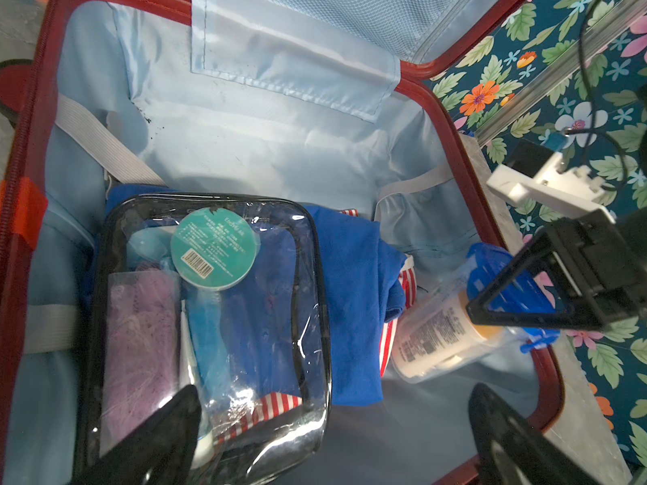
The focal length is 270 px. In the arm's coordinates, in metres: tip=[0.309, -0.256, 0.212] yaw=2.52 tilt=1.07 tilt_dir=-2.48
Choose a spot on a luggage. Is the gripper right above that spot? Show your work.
Luggage: pixel (278, 100)
Spot straight below the gripper: (255, 409)
Offset right in the image: about -0.017 m, after correcting for the viewing angle (in raw pixels, the point is right of the landing spot)
Offset up in the image: about 0.320 m
Image right, in the arm's axes = (cos(yaw), sin(yaw)) = (cos(2.52), sin(2.52)) = (-0.813, 0.582)
Image up, in the arm's axes = (-sin(yaw), cos(yaw)) = (-0.582, -0.813)
Move = offset right * image right + offset up * image up = -0.017 * (-0.813, 0.582) + 0.320 * (-0.582, -0.813) = (-0.172, -0.270) m
Goal = tip + move = (0.309, -0.256) + (-0.172, -0.270) = (0.137, -0.526) m
Distance to move = sqrt((-0.172)^2 + (-0.270)^2) = 0.320 m
Lined up (within 0.02 m)? 0.320 >= 0.02, so no
